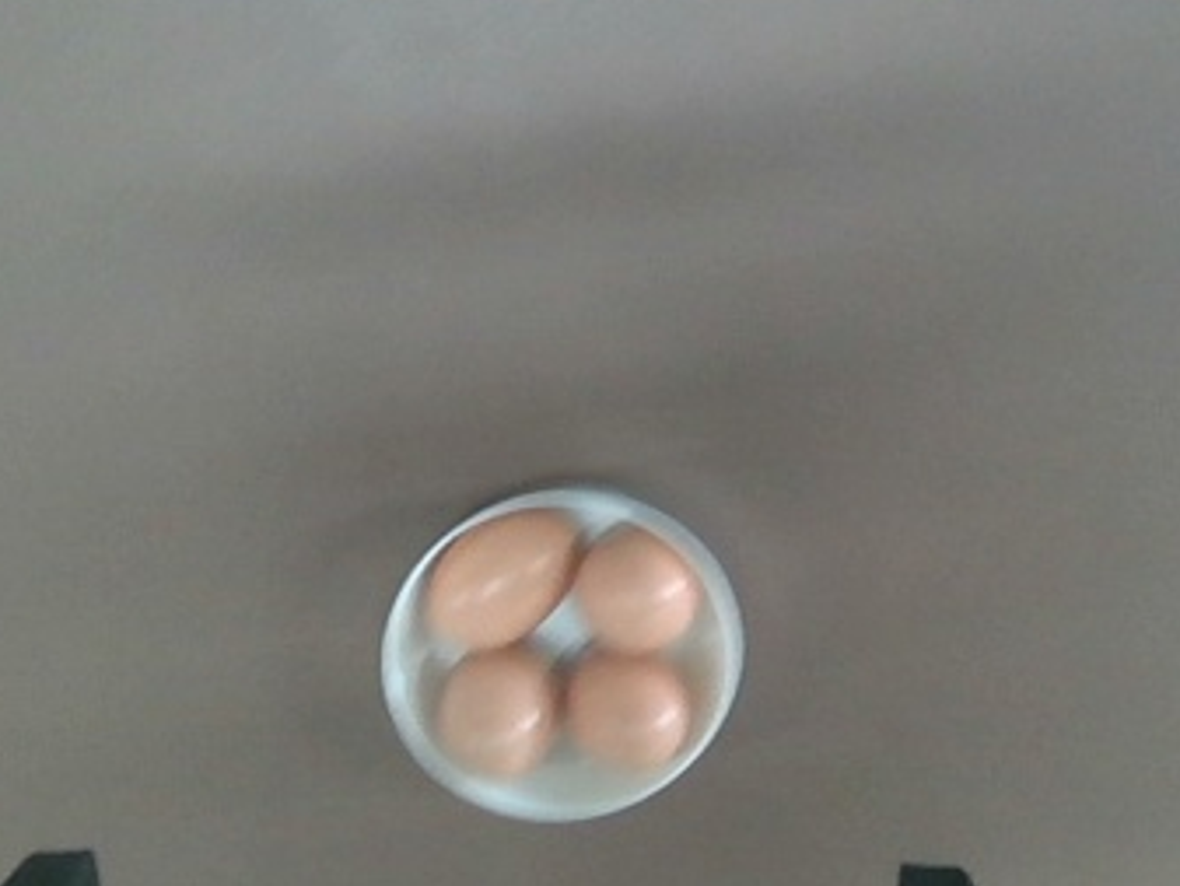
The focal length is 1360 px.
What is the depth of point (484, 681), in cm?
47.2
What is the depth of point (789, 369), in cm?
48.7
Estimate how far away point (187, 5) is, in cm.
45.0
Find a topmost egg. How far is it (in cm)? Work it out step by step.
Pixel: (502, 572)
Edges: (443, 634), (562, 516)
Span in pixels = √((562 - 443)² + (634 - 516)²) = 168 px
Real span ≈ 5.8 cm
Depth = focal length · real span / span in pixels = 1360 · 5.8 / 168 = 47.0 cm
